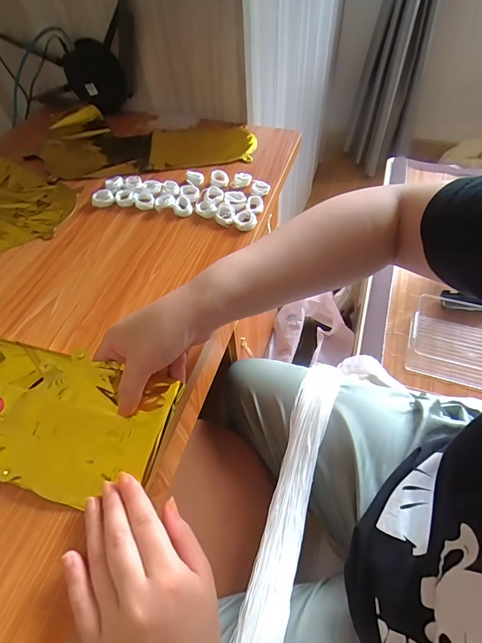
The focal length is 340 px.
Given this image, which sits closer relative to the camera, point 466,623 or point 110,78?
point 466,623

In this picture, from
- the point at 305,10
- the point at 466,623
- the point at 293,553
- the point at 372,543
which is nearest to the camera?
the point at 466,623

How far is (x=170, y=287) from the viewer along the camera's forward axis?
422 mm

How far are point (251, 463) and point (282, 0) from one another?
868mm

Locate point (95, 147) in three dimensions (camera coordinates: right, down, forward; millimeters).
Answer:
(-294, -351, 691)

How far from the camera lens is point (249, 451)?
0.593 metres

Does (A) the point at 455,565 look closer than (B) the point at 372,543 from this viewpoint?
Yes

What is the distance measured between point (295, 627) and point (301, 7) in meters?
1.175

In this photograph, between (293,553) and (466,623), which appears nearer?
(466,623)

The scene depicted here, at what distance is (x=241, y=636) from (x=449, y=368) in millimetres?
591

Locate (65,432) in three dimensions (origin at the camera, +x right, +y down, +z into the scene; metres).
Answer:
(-0.156, 0.098, 0.304)

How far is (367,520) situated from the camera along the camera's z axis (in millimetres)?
409

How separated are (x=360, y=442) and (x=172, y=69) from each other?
70.2 centimetres

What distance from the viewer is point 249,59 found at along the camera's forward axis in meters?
0.567

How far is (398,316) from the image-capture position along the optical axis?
783mm

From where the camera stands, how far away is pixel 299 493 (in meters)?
0.469

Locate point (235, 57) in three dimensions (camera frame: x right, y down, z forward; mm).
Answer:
(-9, -426, 553)

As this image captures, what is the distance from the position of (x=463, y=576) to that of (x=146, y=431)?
27.4cm

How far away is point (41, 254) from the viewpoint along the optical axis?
1.514 feet

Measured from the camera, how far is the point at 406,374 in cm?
70.1

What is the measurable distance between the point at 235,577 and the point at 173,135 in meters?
0.715

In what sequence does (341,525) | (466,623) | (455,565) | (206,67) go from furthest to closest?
(206,67) > (341,525) > (455,565) > (466,623)

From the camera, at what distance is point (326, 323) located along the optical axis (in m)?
1.032
